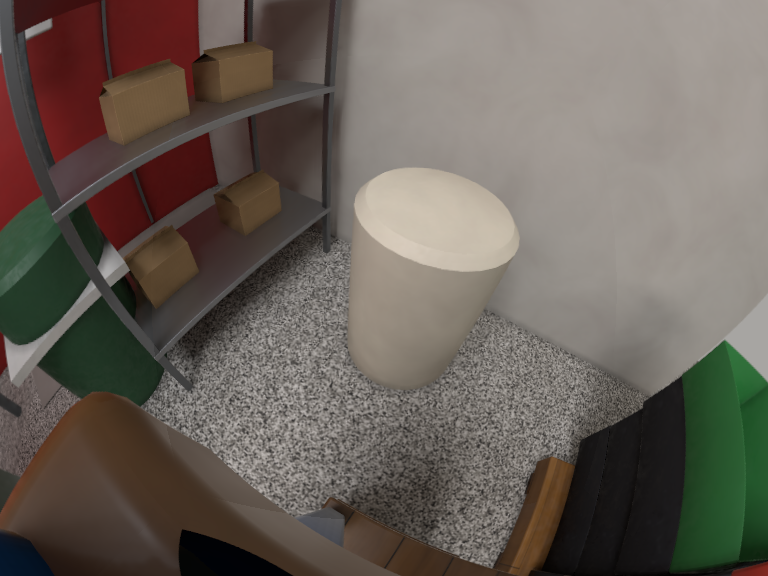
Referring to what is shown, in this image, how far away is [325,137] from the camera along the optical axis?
48.06 inches

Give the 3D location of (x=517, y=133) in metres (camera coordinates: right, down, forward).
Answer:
(0.517, -0.599, 0.960)

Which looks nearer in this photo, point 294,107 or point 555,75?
point 555,75

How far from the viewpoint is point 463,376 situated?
52.34 inches

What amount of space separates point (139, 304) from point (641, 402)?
276.0 centimetres

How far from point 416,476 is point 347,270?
1.143m

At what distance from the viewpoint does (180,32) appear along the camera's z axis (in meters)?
1.106

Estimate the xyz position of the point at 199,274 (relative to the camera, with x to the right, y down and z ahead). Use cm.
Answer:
(-80.5, -5.9, 112.0)

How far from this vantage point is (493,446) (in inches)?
43.54

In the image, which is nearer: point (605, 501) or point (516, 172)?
point (605, 501)

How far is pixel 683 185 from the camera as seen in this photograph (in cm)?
66.6

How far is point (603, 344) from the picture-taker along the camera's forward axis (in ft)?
4.298

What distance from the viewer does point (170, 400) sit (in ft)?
3.394

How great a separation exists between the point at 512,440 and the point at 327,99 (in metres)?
1.709

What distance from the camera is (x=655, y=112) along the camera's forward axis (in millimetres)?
592

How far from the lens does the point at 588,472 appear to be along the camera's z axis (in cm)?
81.5

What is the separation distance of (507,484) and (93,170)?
5.969ft

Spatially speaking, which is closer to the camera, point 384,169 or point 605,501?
point 605,501

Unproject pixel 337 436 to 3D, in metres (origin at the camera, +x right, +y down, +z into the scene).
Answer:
(-0.187, 0.599, 1.082)

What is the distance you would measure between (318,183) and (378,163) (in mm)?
458

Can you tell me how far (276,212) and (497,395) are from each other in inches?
56.34
